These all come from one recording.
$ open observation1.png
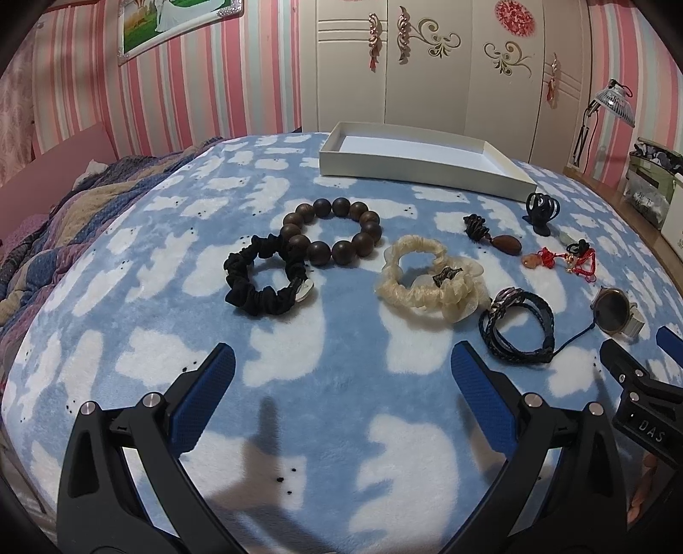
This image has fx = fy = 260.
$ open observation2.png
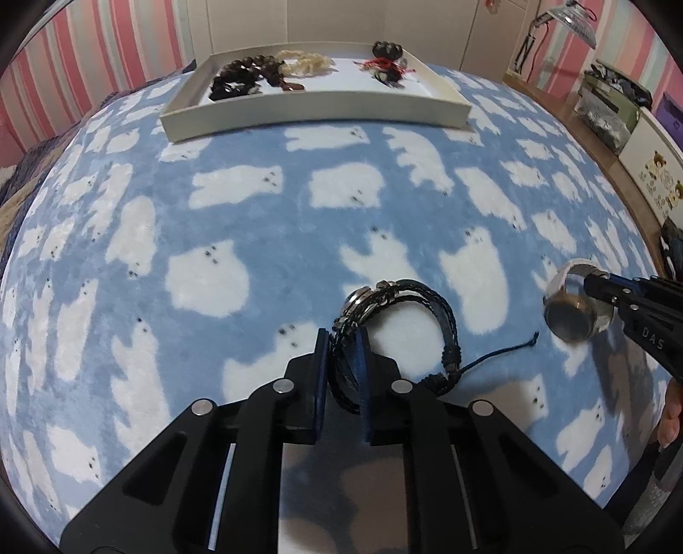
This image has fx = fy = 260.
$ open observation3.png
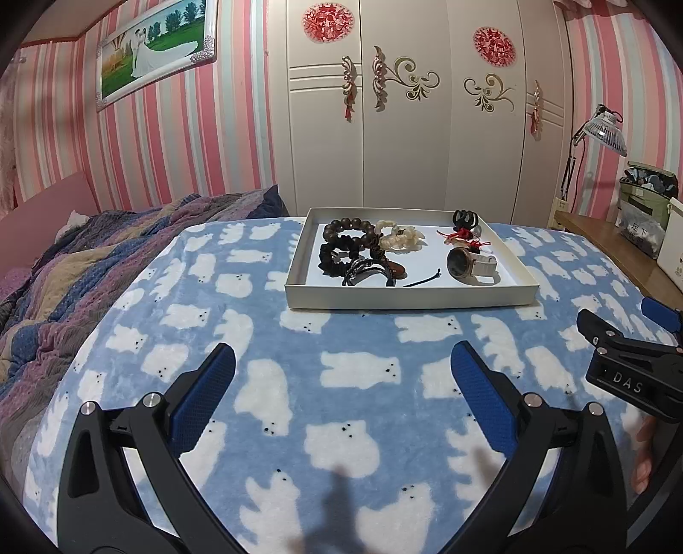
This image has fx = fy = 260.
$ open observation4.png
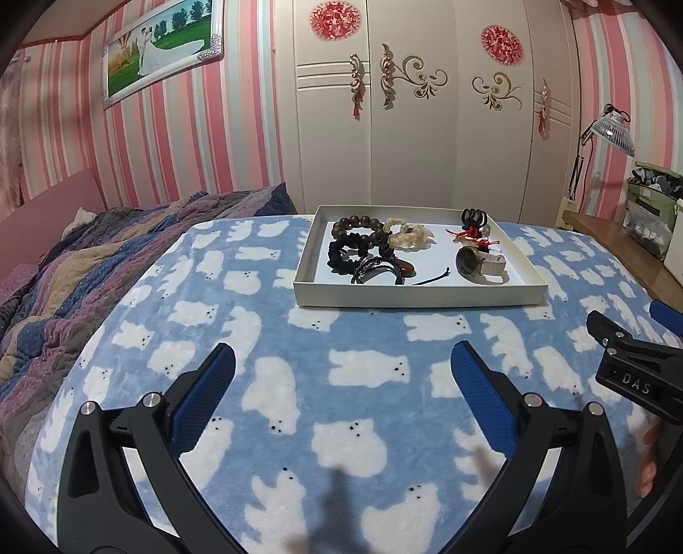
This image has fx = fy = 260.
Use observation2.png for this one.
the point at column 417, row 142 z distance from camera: 22.9 centimeters
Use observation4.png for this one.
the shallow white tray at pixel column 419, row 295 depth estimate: 28.5 centimeters
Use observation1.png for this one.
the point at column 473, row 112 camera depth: 98.1 centimeters
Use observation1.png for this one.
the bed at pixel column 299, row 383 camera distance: 13.5 centimeters
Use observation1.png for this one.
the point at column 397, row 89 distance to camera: 97.4 centimeters
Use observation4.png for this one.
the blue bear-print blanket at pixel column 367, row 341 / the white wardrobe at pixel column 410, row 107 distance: 106.2 centimeters
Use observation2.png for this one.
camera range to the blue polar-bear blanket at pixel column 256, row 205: 17.3 centimeters
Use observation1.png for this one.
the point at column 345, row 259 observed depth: 20.6 centimeters
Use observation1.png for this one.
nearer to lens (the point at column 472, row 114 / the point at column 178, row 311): the point at column 178, row 311
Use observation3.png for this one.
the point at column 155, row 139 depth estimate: 150.7 centimeters
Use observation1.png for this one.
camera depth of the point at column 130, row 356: 13.7 centimeters
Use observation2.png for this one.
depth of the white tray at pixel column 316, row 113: 22.1 centimeters
